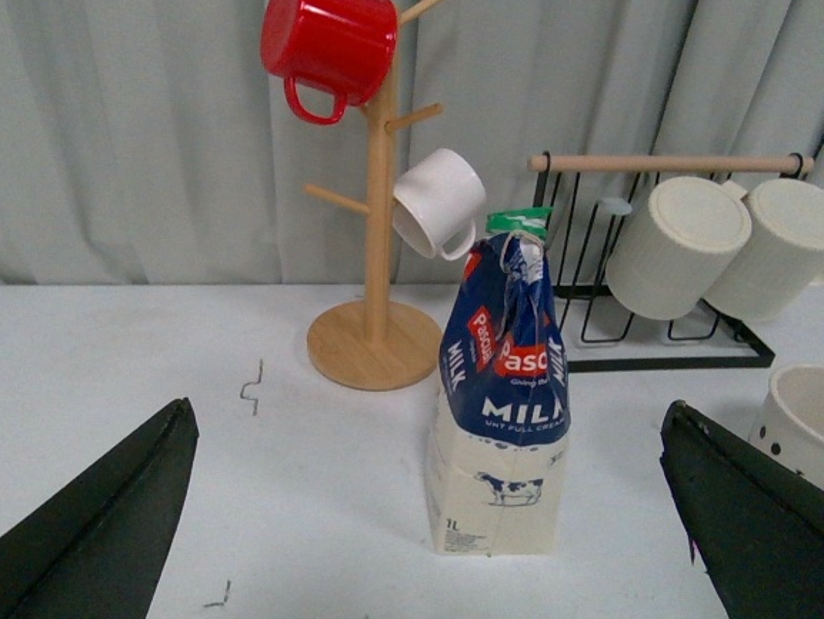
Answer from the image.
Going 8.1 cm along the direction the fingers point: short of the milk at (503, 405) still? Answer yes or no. yes
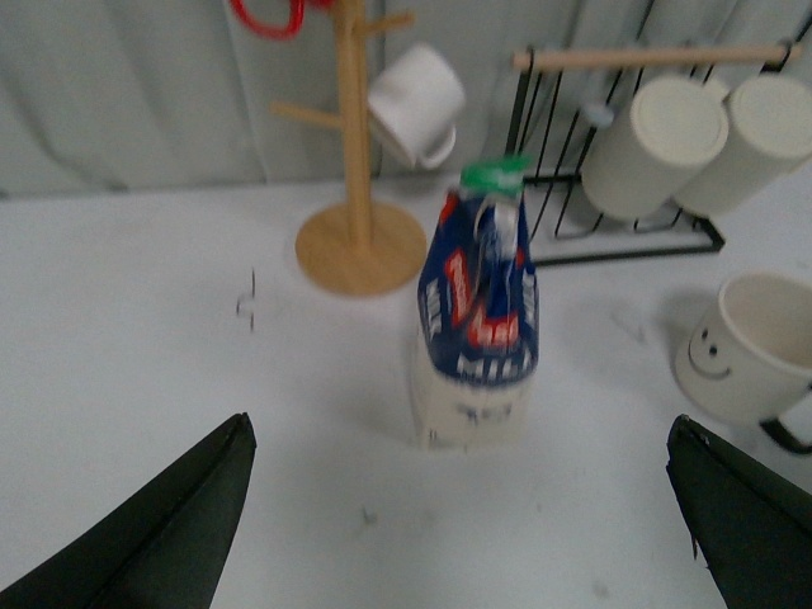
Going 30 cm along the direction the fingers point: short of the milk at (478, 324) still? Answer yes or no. no
